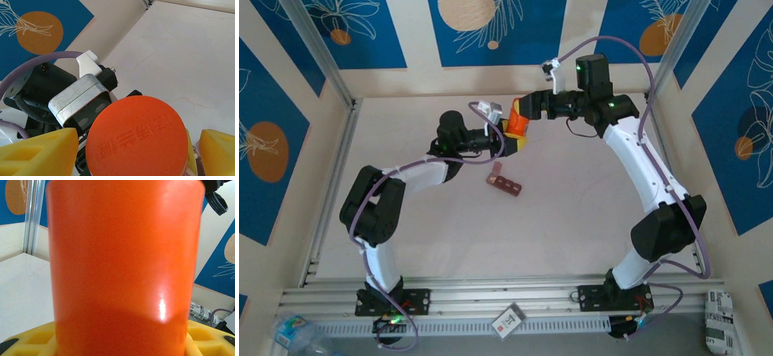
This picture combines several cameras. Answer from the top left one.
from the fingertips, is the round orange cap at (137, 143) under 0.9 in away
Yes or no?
Yes
